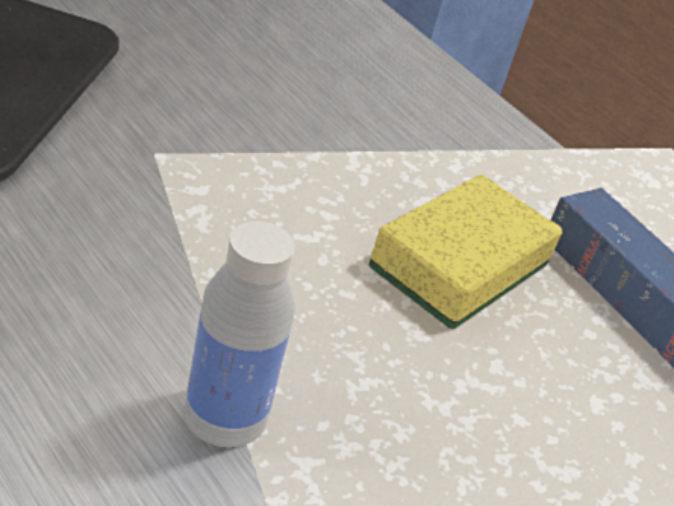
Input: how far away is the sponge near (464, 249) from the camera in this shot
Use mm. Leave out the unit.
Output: 659
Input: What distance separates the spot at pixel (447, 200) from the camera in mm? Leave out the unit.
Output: 695
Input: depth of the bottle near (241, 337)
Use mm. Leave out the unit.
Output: 492
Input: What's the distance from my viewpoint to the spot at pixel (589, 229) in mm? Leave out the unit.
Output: 701
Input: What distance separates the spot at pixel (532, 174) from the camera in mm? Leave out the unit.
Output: 804
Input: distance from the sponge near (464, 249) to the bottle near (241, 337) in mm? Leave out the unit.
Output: 212
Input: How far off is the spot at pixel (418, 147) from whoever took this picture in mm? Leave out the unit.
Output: 800
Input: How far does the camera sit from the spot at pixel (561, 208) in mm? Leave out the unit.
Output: 721
